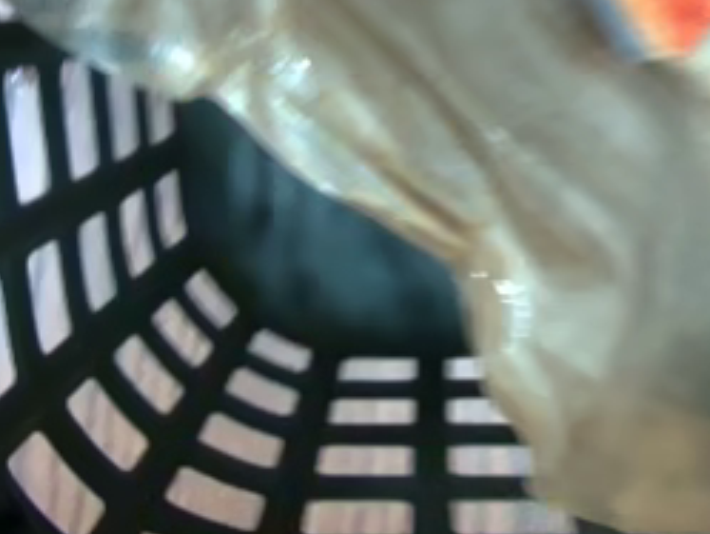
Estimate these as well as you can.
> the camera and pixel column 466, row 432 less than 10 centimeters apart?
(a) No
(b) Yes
(a) No
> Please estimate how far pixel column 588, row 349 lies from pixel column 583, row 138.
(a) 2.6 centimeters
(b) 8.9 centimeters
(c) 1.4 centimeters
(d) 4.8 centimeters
(d) 4.8 centimeters
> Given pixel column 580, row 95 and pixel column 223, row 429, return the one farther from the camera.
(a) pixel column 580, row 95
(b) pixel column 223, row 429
(b) pixel column 223, row 429
